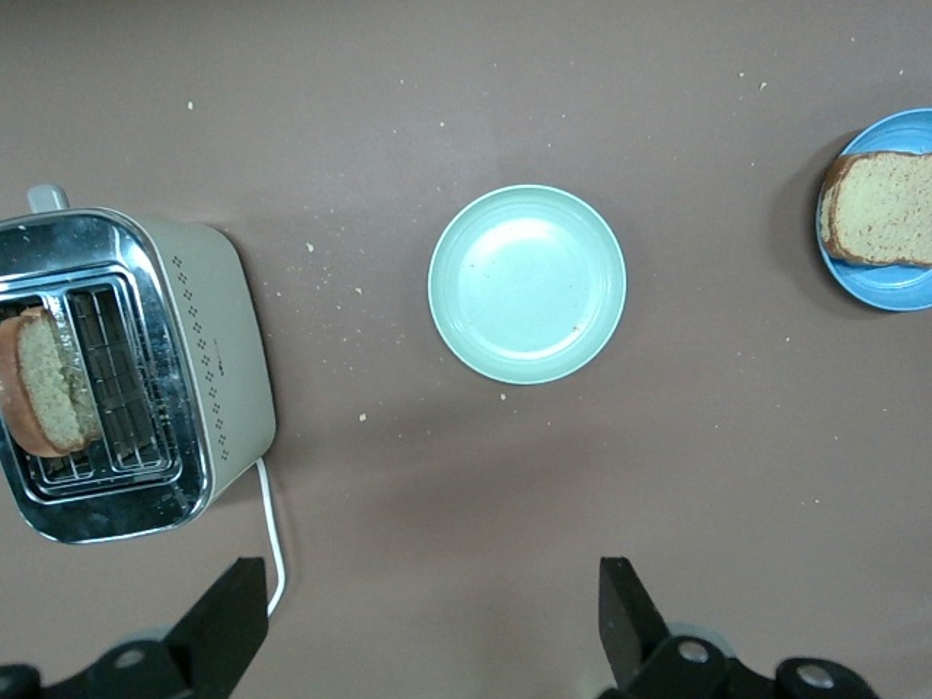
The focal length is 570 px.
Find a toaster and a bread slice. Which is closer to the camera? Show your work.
Toaster: pixel (143, 294), depth ≈ 40.5 cm
Bread slice: pixel (875, 222), depth ≈ 55.3 cm
Comparison: 40.5 < 55.3
Answer: toaster
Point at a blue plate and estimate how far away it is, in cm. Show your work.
Position in the image: (526, 280)
Opposite edges: (527, 185), (527, 383)
Apparent size = 383 − 185 = 198 px
Actual size ≈ 20.1 cm
Distance = focal length × actual size ÷ apparent size = 570 × 20.1 ÷ 198 = 57.9 cm
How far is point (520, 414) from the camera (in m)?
0.61
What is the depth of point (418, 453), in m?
0.62
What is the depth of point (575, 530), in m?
0.63
